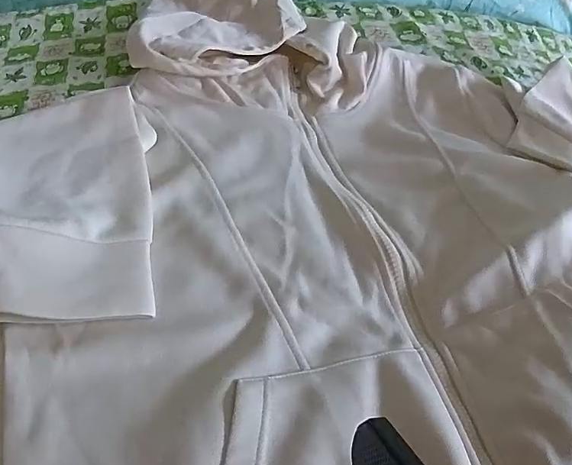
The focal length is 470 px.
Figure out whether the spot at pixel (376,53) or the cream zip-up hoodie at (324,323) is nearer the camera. The cream zip-up hoodie at (324,323) is closest.
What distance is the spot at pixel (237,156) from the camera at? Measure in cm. Around 39.4cm.
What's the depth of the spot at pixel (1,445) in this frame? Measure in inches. 7.4in.
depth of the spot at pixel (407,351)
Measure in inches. Depth: 11.4in.
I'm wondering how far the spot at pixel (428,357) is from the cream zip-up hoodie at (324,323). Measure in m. approx 0.073m
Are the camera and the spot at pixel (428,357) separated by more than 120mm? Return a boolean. True
